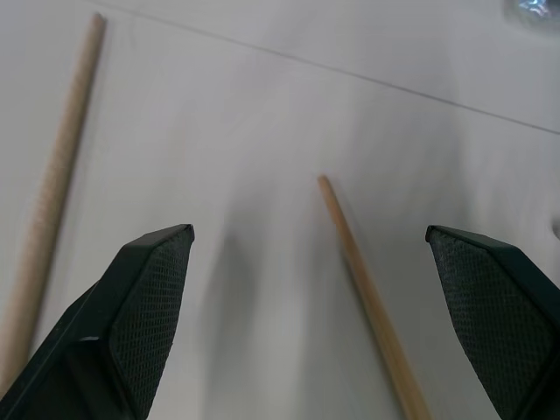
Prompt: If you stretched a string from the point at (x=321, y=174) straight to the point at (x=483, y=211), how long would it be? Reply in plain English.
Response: Around 7.4 centimeters.

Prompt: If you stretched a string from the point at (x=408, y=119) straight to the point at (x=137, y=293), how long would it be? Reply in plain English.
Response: Around 15.9 centimeters.

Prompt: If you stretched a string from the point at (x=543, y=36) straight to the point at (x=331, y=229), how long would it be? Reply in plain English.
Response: Around 19.9 centimeters.

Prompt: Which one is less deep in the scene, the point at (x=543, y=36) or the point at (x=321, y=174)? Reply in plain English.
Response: The point at (x=321, y=174) sits closer.

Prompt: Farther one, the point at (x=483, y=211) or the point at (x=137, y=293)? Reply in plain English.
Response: The point at (x=483, y=211).

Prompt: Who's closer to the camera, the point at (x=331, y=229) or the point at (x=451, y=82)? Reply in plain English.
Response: Closer: the point at (x=331, y=229)

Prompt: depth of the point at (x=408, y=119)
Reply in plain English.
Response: The depth is 17.8 centimeters.

